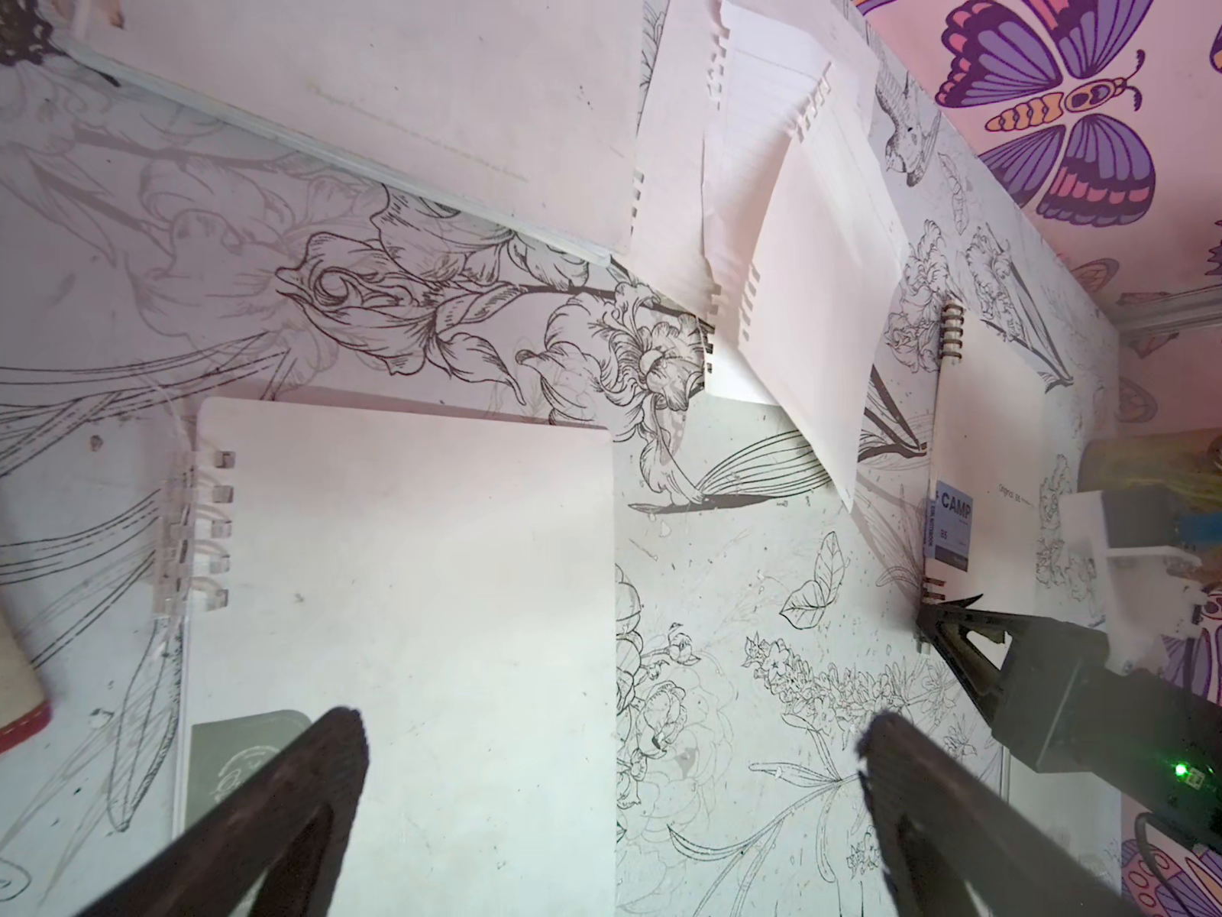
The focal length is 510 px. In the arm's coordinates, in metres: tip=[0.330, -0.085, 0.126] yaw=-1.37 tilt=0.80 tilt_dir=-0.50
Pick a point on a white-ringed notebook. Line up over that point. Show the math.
White-ringed notebook: at (400, 604)
Spot straight below the gripper: (447, 629)
Error right in the picture: about -0.016 m
Error up in the picture: about 0.009 m
Picture right, in the arm's axes = (cos(yaw), sin(yaw)) = (cos(-1.37), sin(-1.37)) = (0.199, -0.980)
Picture up, in the arm's axes = (-sin(yaw), cos(yaw)) = (0.980, 0.199)
Move = error right * picture right + error up * picture up = -0.016 * (0.199, -0.980) + 0.009 * (0.980, 0.199) = (0.006, 0.017) m
Goal = tip + move = (0.330, -0.085) + (0.006, 0.017) = (0.336, -0.068) m
Length of the move = sqrt(0.006^2 + 0.017^2) = 0.018 m
Lined up before moving (within 0.02 m)? 0.018 < 0.02, so yes
